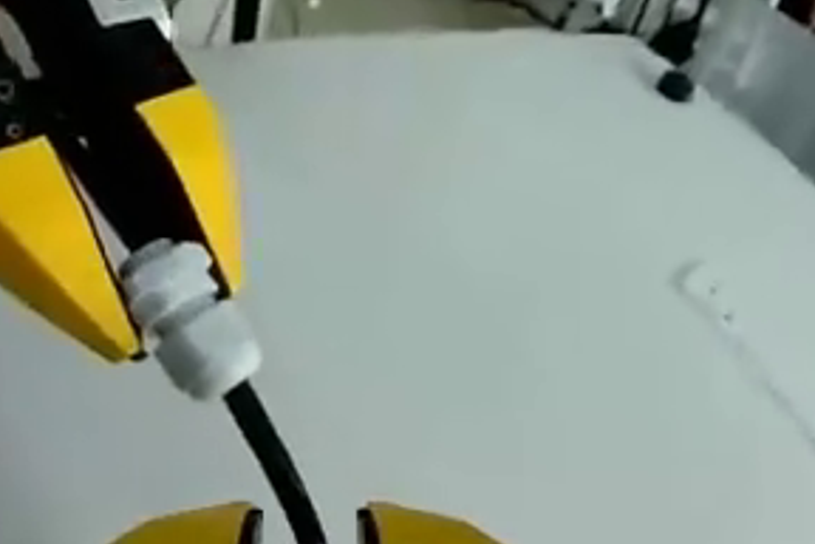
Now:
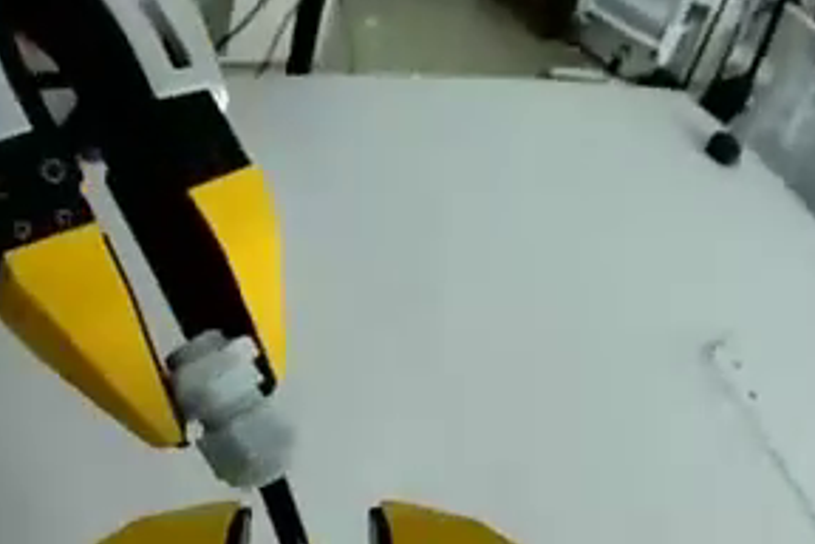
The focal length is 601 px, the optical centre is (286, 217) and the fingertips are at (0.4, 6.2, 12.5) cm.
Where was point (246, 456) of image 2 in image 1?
[200, 356]
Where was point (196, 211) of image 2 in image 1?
[143, 124]
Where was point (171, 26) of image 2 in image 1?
out of view
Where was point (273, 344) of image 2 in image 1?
[225, 253]
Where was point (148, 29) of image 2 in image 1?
out of view
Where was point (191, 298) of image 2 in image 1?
[141, 209]
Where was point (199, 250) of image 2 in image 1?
[147, 161]
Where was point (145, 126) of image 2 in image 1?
[92, 51]
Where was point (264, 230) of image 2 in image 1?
[212, 145]
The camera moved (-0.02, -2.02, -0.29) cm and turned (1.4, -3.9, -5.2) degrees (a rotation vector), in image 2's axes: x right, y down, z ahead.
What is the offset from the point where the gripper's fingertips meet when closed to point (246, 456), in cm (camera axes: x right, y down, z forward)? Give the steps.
Match in image 1: (200, 356)
Lens distortion: too large to triangulate
Depth ≈ 11.6 cm
Right of the camera ≈ -0.8 cm
Down from the camera ≈ 4.9 cm
From the fingertips = (right, down, depth) − fingertips = (-0.8, 4.9, 11.6) − (0.4, 6.2, 12.5) = (-1.2, -1.3, -0.9) cm
Between the fingers? maybe
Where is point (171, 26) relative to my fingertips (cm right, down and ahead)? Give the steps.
Match in image 1: out of view, so can't triangulate
Depth ≈ 14.8 cm
Right of the camera ≈ -3.0 cm
Down from the camera ≈ -4.9 cm
From the fingertips = (right, down, depth) − fingertips = (-3.0, -4.9, 14.8) − (0.4, 6.2, 12.5) = (-3.4, -11.1, 2.3) cm
Between the fingers? no
